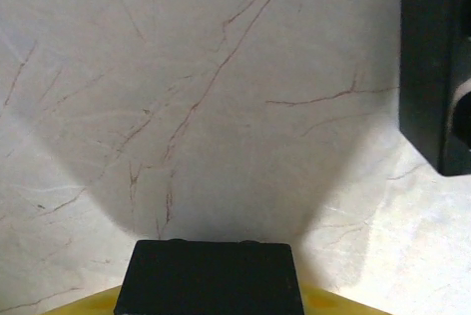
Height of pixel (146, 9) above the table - 0 cm
